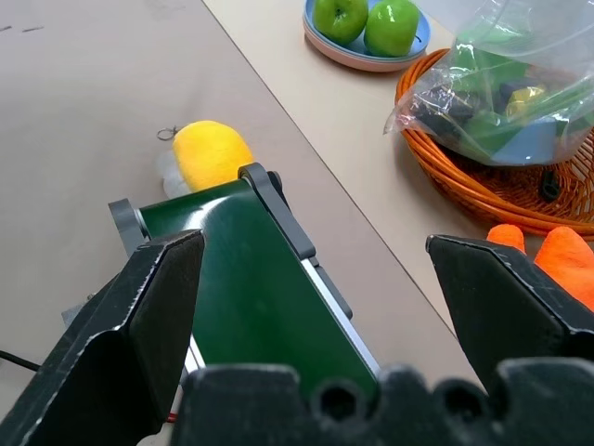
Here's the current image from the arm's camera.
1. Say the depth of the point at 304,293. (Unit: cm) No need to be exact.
Approximately 22 cm
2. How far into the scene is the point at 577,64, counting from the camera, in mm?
Approximately 283 mm
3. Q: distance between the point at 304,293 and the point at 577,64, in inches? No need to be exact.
Approximately 11 in
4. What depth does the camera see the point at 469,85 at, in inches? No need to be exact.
Approximately 13 in
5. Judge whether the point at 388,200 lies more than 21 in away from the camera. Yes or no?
No
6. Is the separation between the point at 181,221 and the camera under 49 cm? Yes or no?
Yes
